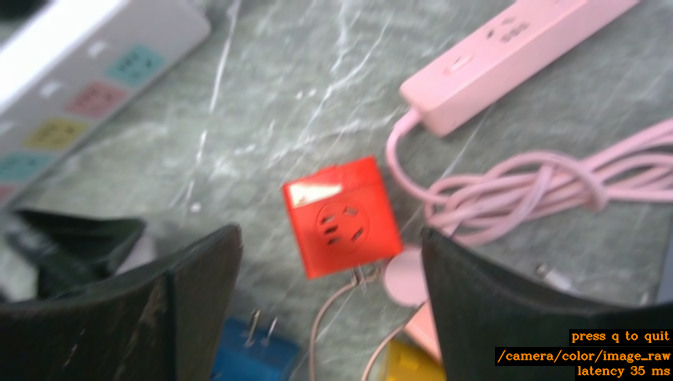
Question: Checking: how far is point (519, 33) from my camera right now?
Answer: 20.8 cm

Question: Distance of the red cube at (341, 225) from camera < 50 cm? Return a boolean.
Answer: True

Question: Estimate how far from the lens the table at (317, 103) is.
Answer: 26.6 cm

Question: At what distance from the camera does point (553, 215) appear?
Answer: 23.9 cm

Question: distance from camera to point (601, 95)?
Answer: 23.7 cm

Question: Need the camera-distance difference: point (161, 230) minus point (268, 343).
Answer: 3.8 cm

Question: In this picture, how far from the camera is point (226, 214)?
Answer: 27.3 cm

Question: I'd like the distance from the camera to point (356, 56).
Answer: 26.3 cm

